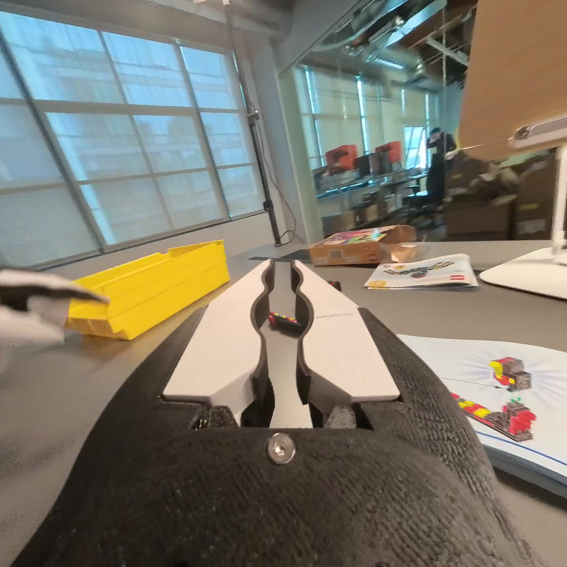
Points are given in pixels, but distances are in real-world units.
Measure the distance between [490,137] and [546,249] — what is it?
19.5cm

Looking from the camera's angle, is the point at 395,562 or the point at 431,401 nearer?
the point at 395,562

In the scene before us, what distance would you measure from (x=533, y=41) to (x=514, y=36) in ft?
0.083

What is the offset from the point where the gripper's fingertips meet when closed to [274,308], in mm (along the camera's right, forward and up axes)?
(-14, 234, -55)

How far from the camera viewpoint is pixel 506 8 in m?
0.273

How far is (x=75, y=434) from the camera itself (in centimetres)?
22.3

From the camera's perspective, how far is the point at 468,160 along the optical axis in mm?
3137

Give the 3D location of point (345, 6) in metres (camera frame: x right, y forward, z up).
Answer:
(0.607, 2.314, 2.690)

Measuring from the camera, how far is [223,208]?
3277 mm

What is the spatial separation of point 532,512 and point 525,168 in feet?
13.150

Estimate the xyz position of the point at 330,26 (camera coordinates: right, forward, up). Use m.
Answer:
(0.493, 2.475, 2.671)

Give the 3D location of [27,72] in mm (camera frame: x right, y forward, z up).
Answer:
(-2205, 2045, 1811)

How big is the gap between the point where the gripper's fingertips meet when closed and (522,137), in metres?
0.312

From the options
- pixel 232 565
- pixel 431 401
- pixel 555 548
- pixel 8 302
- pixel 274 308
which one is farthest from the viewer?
pixel 274 308

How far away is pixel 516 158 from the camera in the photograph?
3993mm

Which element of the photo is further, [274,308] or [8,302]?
[274,308]

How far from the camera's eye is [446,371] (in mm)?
184

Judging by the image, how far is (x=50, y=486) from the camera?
17.9 centimetres

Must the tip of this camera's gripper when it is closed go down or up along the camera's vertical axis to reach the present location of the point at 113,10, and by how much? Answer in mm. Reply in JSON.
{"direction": "up", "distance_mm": 2616}

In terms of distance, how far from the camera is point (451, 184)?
329.0 cm

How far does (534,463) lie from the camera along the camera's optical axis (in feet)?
0.378

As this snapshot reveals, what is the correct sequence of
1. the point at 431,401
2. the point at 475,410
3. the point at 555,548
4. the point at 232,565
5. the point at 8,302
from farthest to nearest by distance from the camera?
the point at 8,302
the point at 475,410
the point at 555,548
the point at 431,401
the point at 232,565

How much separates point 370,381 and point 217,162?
361.9cm

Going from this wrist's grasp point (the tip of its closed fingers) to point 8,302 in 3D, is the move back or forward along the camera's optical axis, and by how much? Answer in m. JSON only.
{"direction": "forward", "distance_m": 0.087}

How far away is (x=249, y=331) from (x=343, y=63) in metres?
5.865

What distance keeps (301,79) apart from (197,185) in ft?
8.606

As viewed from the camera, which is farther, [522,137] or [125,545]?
[522,137]
